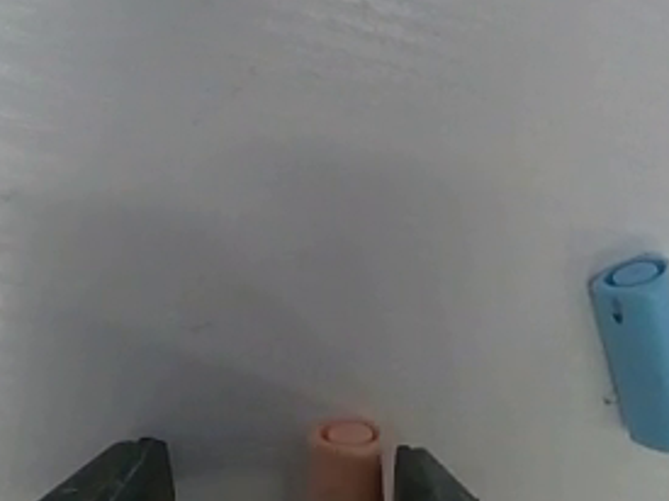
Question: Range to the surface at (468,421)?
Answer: From where the picture was taken, the surface at (468,421) is about 0.154 m away.

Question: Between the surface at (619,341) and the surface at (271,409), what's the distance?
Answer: A straight line from the surface at (619,341) to the surface at (271,409) would be 0.055 m long.

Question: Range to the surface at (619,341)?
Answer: From the viewpoint of this photo, the surface at (619,341) is 0.148 m away.

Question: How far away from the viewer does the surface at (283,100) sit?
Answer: The distance between the lens and the surface at (283,100) is 0.135 m.

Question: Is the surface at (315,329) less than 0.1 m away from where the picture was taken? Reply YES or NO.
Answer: NO.

